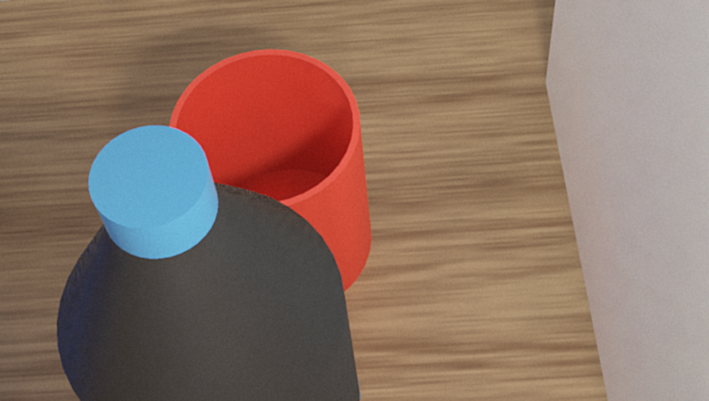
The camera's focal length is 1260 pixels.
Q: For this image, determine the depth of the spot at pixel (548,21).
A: 71.9 cm
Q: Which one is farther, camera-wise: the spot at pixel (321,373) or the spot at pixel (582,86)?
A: the spot at pixel (582,86)
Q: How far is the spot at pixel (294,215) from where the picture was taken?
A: 38.8 cm
